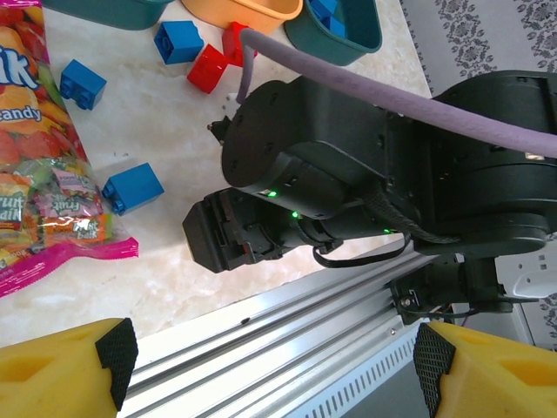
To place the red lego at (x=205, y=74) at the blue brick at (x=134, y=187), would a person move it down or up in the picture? down
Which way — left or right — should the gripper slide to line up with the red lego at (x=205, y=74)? left
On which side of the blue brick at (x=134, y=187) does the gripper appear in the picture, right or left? right
